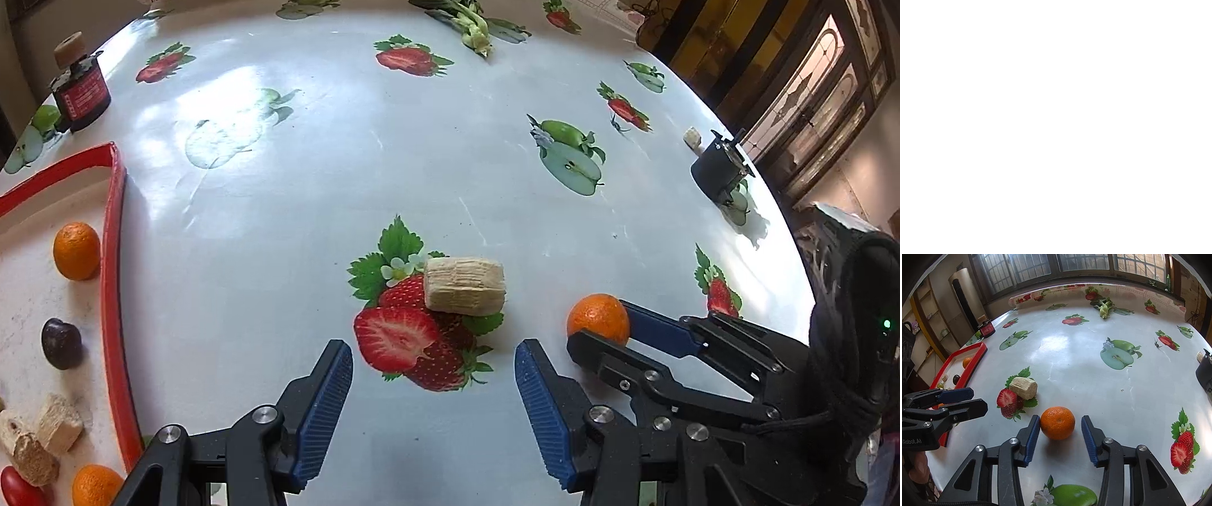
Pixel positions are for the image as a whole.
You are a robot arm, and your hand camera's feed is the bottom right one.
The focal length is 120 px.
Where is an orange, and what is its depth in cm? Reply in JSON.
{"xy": [1057, 423], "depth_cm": 10.9}
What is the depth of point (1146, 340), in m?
0.201
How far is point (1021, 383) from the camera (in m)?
0.152
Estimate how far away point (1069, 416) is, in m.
0.116
